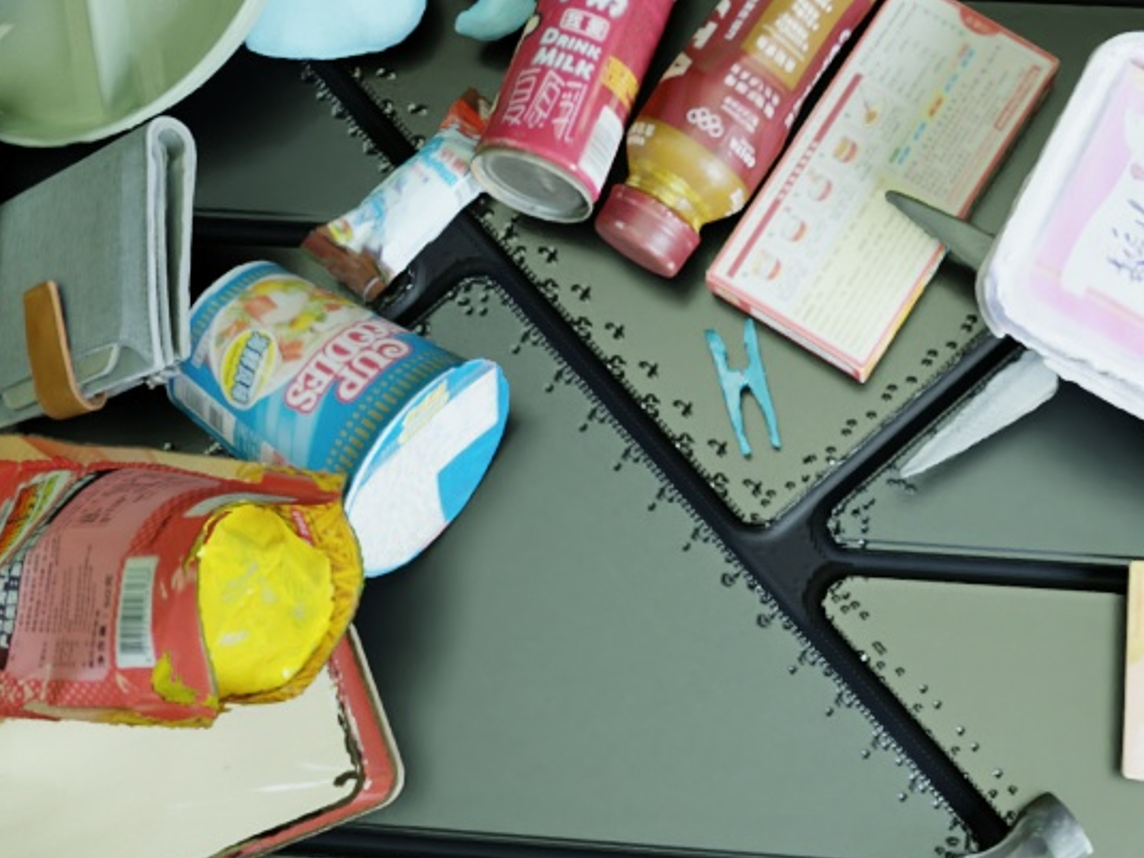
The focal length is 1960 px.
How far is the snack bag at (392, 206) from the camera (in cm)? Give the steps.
Edges: (487, 109), (327, 270)
Physical size ≈ 9.4 cm
Size in the image = √((487 − 327)² + (270 − 109)²) = 227 px
Depth = focal length × physical size ÷ size in the image = 1960 × 9.4 ÷ 227 = 81.2 cm
